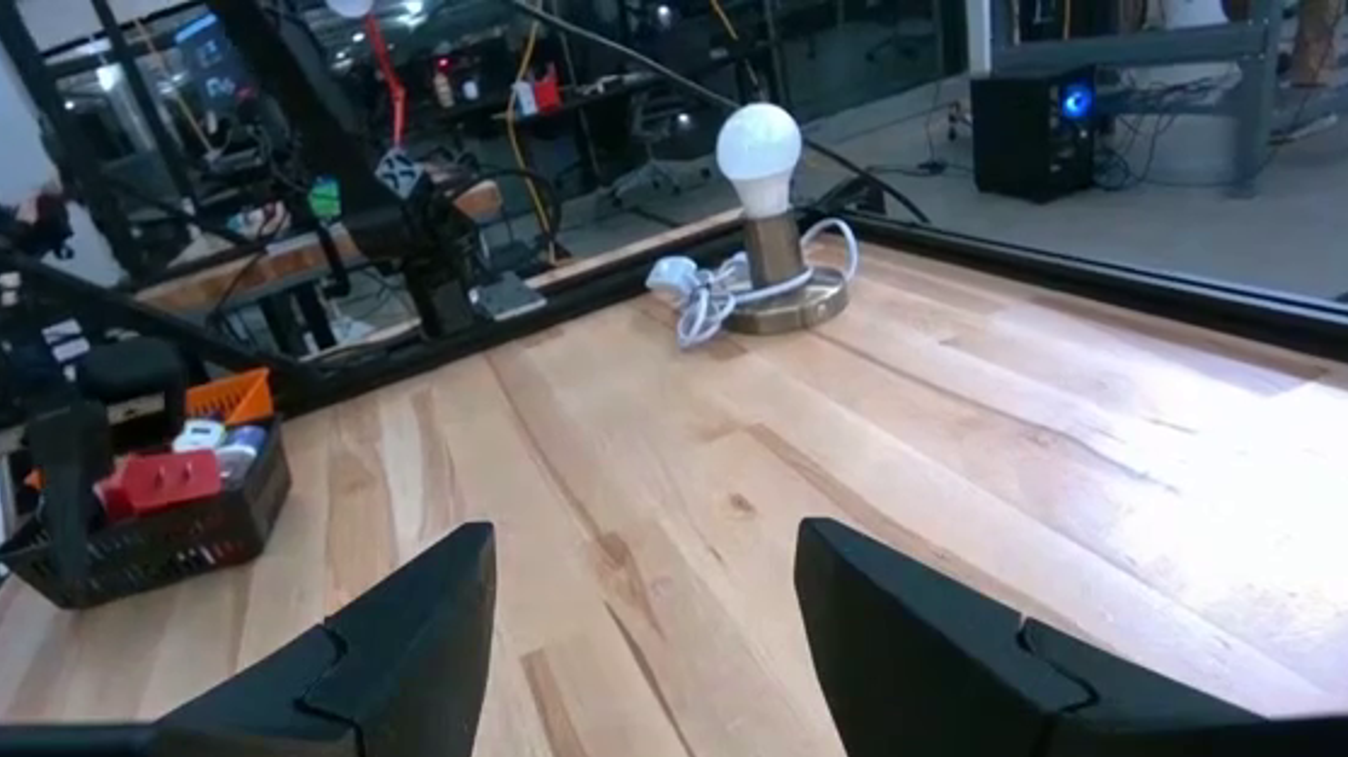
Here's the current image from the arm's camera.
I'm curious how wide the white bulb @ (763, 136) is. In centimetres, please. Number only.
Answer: 5.7
